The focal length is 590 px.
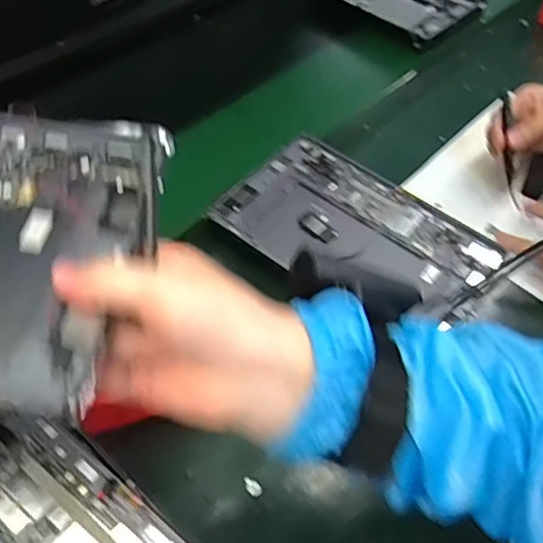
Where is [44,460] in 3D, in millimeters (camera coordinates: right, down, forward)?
(-128, 106, 335)

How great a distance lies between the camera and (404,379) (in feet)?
0.932

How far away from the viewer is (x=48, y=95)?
745mm

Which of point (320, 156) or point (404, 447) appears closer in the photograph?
point (404, 447)

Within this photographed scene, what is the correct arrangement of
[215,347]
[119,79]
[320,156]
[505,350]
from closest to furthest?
[215,347], [505,350], [320,156], [119,79]

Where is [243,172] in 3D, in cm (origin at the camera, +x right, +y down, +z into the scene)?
(-3.7, -13.0, 76.6)

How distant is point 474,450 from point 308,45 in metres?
0.688

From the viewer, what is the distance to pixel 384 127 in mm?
704

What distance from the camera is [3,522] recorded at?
12.37 inches

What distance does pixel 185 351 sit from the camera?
0.842ft

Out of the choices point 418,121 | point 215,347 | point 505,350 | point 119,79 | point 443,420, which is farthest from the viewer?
point 119,79

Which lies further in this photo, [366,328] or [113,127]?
[113,127]

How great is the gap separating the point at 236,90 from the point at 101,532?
0.678 metres

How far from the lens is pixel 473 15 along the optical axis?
0.867 meters

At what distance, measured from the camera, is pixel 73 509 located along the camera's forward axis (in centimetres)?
32.3

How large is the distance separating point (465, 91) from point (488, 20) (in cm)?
19.0

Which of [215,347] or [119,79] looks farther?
[119,79]

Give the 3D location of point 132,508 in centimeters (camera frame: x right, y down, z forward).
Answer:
(-7.6, 13.0, 32.8)

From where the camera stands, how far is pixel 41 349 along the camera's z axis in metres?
0.253

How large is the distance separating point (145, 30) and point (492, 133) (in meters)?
0.465

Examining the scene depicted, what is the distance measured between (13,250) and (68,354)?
68 mm

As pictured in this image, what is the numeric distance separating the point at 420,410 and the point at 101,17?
26.73 inches

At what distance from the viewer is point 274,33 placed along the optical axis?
83.1cm
